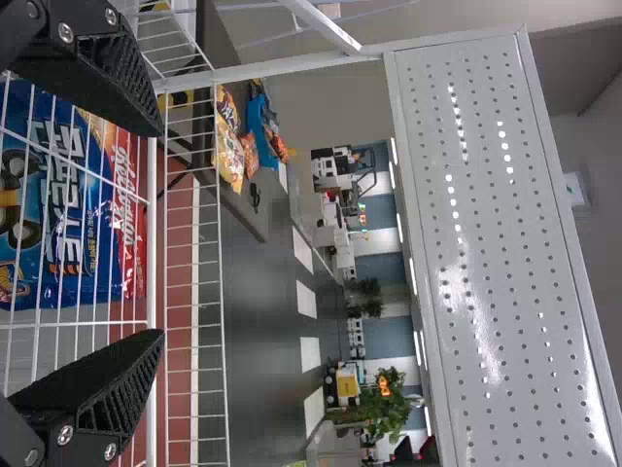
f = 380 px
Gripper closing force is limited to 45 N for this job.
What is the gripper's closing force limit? 45 N.
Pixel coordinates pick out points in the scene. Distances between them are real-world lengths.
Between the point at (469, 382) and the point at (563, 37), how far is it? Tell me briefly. Roughly 205.0 centimetres in a straight line.
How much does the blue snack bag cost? I can't tell its price from the photo.
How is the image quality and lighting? The room is lit well enough to see, with bright reflections on the white panel and soft detail in the background.
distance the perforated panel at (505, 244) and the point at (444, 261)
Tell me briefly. Roughly 7.5 centimetres in a straight line.
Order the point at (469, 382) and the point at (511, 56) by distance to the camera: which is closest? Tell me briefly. The closer one is the point at (469, 382).
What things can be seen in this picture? There are black gripper fingers, snack bags, white wire racks, a white panel with holes, and a room with plants and equipment behind them.
